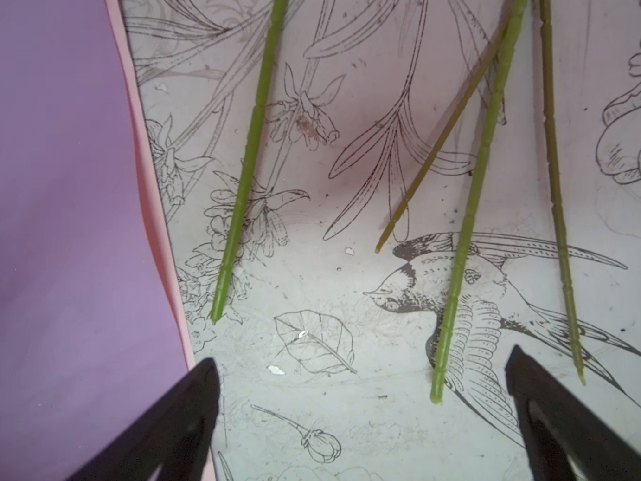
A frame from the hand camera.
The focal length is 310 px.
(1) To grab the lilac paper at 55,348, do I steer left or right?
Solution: Left, as far as I can tell.
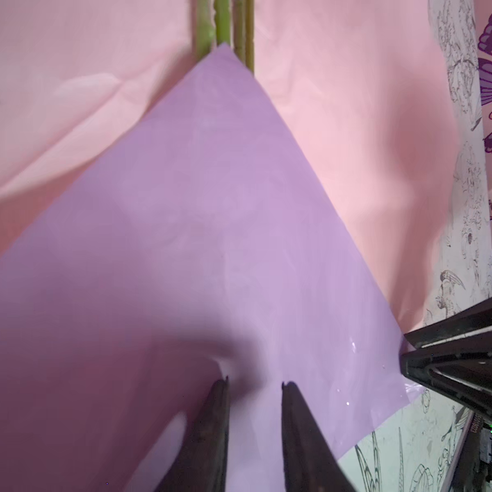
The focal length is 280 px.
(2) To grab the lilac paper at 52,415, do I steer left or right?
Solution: Left, as far as I can tell.
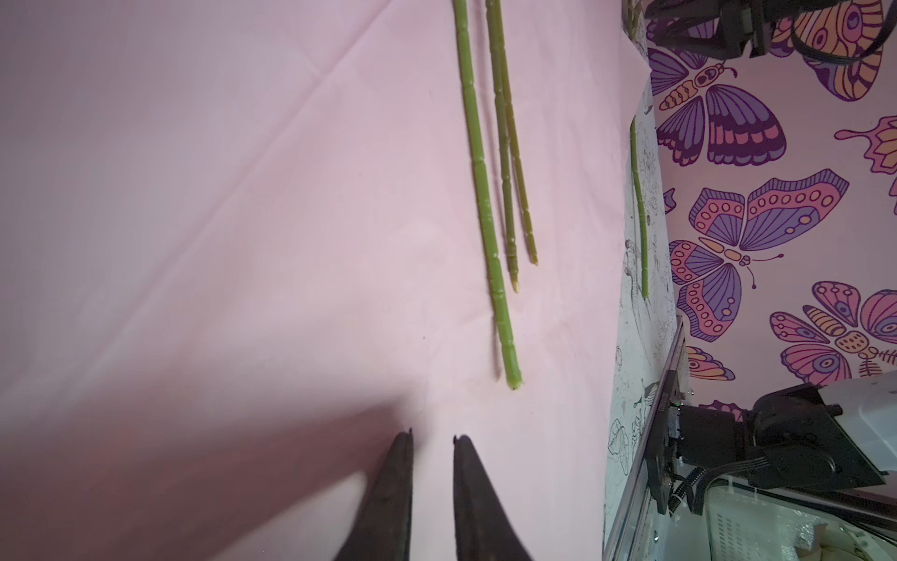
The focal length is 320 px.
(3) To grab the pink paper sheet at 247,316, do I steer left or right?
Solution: Left, as far as I can tell.
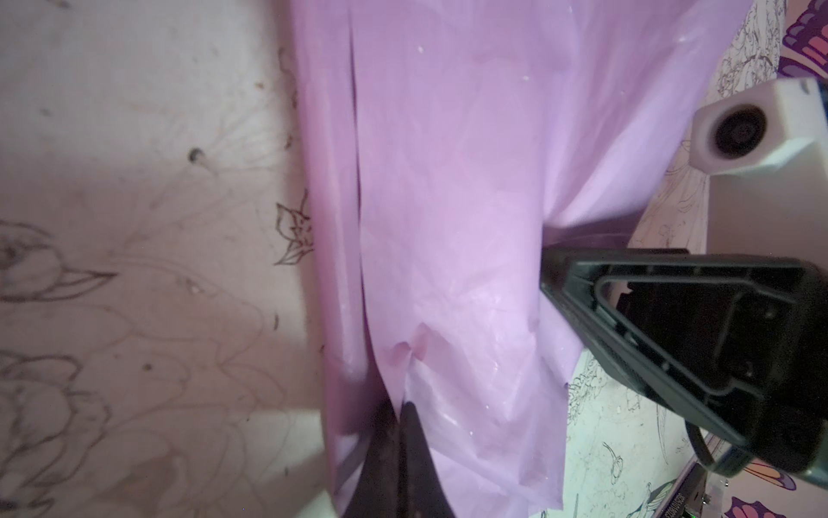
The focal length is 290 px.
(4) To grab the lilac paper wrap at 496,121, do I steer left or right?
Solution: Right, as far as I can tell.
